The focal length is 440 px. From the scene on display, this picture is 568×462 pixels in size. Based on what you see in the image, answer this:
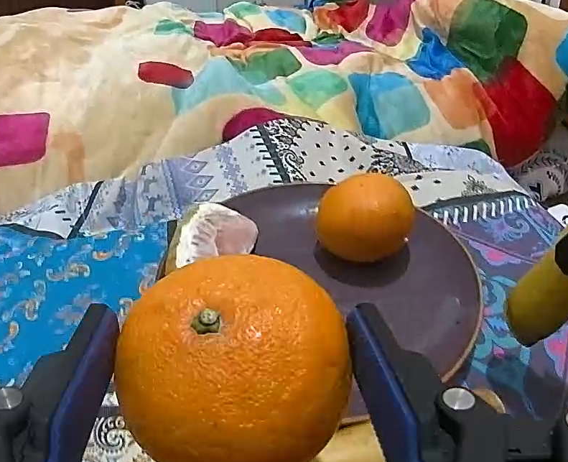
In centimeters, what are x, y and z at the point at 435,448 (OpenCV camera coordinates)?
(2.8, 4.0, 7.0)

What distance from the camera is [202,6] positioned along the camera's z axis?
182.1 cm

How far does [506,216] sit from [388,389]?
11.90 inches

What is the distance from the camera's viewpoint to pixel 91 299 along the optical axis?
261mm

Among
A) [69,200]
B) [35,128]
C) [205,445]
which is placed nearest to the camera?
[205,445]

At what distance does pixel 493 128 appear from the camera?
59.0 cm

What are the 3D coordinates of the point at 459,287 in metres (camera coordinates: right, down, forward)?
(0.109, 0.036, 0.257)

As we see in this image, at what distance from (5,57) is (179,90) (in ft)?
0.977

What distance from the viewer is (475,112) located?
0.591 metres

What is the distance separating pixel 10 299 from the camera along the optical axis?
25.2 centimetres

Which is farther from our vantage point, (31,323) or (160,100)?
(160,100)

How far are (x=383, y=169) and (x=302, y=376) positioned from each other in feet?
1.212

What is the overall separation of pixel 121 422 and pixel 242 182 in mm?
286

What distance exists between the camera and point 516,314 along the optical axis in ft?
0.649

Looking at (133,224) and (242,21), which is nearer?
(133,224)

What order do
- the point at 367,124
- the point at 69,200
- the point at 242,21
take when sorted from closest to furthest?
the point at 69,200 < the point at 367,124 < the point at 242,21

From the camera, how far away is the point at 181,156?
1.497 feet

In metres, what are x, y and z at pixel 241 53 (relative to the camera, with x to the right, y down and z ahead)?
(-0.070, -0.309, 0.726)

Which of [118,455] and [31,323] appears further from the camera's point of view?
[31,323]

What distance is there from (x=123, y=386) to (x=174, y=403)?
0.64 inches

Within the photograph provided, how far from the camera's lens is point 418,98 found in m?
0.600

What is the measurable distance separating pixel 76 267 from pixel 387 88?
505 mm

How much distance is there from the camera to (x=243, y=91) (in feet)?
1.670
